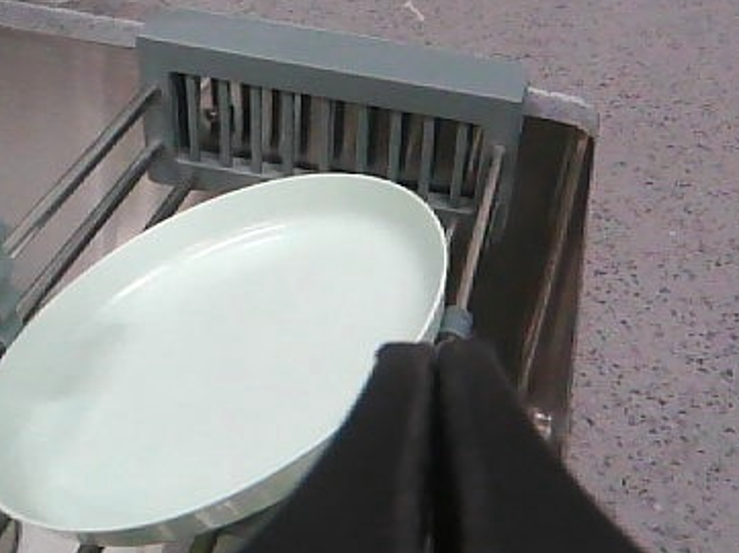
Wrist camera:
Which is the far one, the point at (545, 494) or the point at (224, 343)?
Answer:
The point at (224, 343)
depth of the rack near (328, 82)
Report lengths in inches. Roughly is fine.
Answer:
About 19 inches
Check if the point at (426, 250) is closer to camera than the point at (248, 519). (yes/no)
Answer:
No
Can you tell how far the point at (721, 220) is from the camera (inches)? Roughly is fine.
Answer:
About 16 inches
In this picture, how far from the camera is the point at (537, 476) (inches)? Roughly is fine.
Answer:
About 3 inches
Guess how far the point at (80, 209) is from the lens. Report lengths in inches. Roughly is fine.
Answer:
About 19 inches
